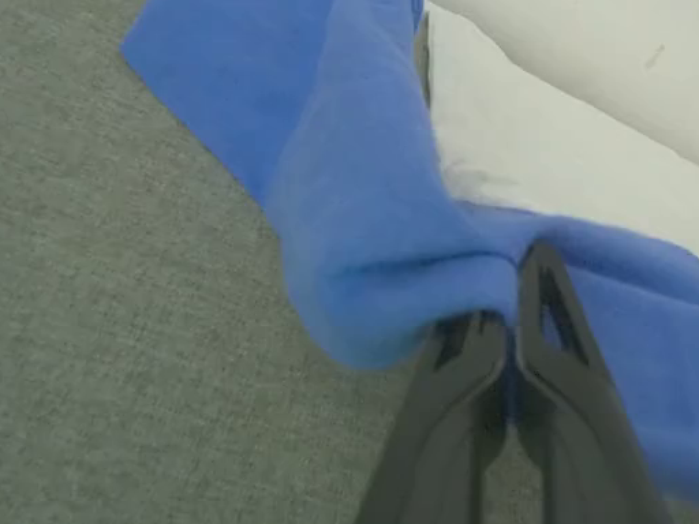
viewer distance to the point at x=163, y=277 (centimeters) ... 19.6
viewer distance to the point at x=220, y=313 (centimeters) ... 19.4
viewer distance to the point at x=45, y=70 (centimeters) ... 22.6
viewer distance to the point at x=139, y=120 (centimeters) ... 22.3
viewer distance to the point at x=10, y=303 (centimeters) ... 18.5
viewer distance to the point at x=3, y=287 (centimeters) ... 18.6
